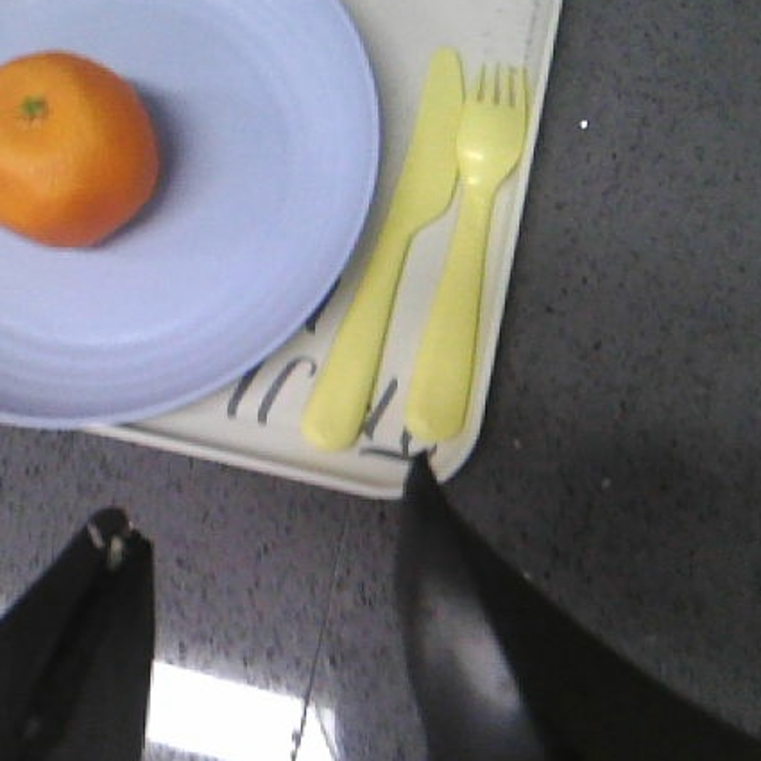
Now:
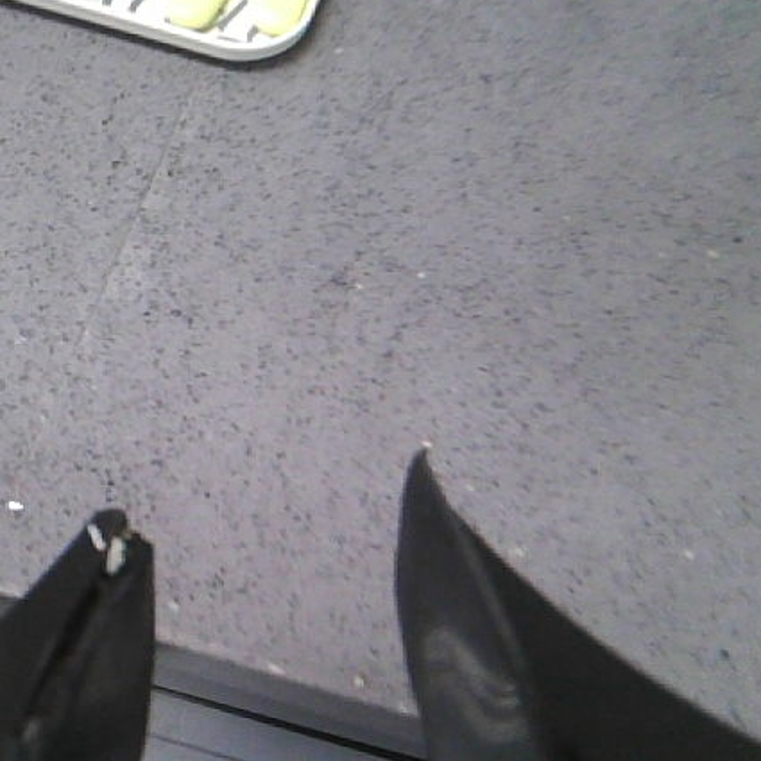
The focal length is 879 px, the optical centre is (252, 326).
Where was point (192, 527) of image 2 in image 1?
out of view
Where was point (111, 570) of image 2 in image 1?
on the gripper
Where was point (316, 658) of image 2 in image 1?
out of view
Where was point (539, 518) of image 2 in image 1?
out of view
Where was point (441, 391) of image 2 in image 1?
out of view
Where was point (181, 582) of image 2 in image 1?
out of view
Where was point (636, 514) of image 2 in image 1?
out of view
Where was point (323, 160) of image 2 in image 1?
hidden
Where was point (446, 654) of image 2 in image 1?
on the gripper
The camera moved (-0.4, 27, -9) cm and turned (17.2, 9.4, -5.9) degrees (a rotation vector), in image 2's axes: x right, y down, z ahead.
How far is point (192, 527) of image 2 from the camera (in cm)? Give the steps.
In image 1: out of view, so can't triangulate
Estimated depth ≈ 28.6 cm
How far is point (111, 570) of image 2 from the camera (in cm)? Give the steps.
In image 1: it moves with the camera, so can't triangulate
Estimated depth ≈ 9.4 cm
